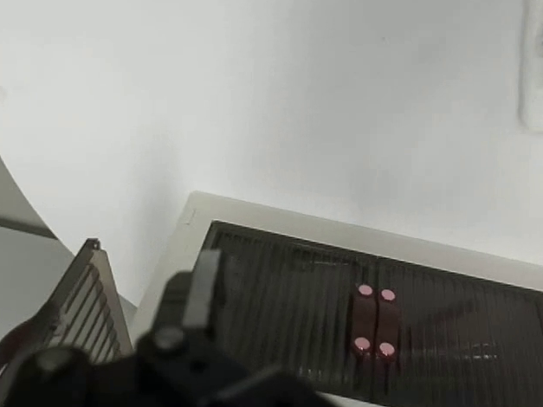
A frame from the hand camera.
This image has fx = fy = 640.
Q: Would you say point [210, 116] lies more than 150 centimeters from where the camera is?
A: no
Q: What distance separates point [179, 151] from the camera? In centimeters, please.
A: 76.3 centimeters
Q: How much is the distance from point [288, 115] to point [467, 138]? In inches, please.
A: 7.7 inches
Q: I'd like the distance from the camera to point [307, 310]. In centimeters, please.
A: 65.9 centimeters
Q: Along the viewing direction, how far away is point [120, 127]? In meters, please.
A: 0.757 meters
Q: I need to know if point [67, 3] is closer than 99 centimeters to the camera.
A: yes
